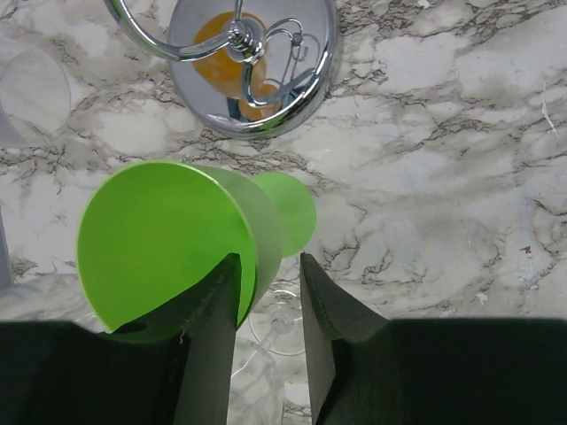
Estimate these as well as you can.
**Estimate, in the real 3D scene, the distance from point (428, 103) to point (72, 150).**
33.9 cm.

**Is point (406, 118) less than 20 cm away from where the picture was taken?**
Nope.

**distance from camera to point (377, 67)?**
26.4 cm.

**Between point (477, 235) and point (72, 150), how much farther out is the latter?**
9.5 cm.

